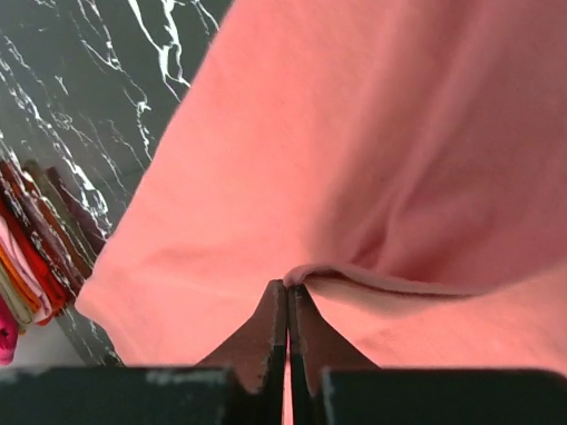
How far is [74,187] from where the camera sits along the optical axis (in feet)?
1.335

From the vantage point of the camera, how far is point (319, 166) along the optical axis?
0.576 feet

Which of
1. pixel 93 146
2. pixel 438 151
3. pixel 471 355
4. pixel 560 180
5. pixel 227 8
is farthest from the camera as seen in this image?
pixel 93 146

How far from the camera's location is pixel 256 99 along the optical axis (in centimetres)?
18.4

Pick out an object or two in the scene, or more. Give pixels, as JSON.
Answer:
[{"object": "cloth", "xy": [378, 279]}]

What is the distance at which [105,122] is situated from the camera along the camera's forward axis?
0.997ft

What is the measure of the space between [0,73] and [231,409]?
47.0 centimetres

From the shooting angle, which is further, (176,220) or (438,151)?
(176,220)

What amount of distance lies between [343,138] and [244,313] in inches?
6.08

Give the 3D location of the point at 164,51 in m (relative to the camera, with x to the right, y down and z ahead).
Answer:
(-0.060, -0.081, 0.225)

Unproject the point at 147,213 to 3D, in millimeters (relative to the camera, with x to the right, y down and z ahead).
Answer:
(-94, 1, 306)

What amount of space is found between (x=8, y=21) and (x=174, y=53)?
21.0cm

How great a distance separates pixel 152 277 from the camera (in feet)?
1.164

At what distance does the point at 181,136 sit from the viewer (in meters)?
0.232

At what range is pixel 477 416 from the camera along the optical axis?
0.101 feet

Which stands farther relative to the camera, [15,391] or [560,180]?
[560,180]

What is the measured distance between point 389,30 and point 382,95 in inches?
0.77

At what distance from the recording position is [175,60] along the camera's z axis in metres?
0.221
